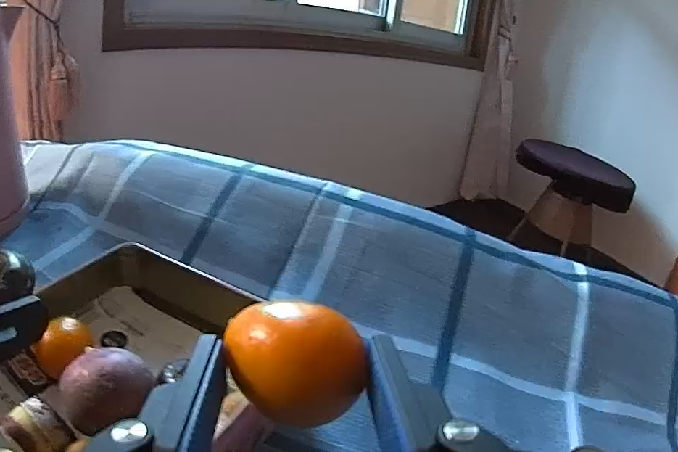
A gripper closing on the small orange at (298, 358) needs an opening of about 0.035 m.
